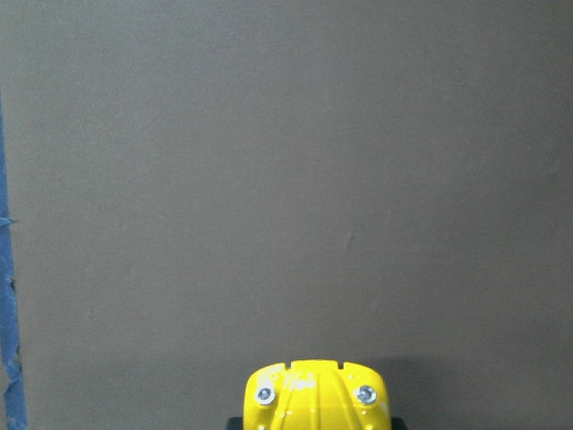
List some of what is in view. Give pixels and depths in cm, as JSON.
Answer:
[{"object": "yellow beetle toy car", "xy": [316, 395], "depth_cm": 12.5}]

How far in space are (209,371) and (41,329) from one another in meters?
0.08

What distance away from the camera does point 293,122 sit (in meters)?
0.19

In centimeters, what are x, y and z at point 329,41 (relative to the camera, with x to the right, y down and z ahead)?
(1.9, -7.9, 18.8)

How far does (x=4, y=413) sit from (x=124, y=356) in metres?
0.07

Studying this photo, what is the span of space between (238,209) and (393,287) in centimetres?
7.8

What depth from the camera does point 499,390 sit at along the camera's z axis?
0.18m

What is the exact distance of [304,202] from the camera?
189 millimetres

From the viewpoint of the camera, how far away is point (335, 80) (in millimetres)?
188

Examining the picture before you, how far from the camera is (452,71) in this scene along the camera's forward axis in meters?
0.18

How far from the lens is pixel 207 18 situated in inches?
7.59

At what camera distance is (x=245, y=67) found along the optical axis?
0.19 m

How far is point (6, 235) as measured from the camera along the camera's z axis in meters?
0.20

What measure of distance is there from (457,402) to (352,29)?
173 mm

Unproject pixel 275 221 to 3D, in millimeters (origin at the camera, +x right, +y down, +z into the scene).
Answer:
(-5, 2, 190)
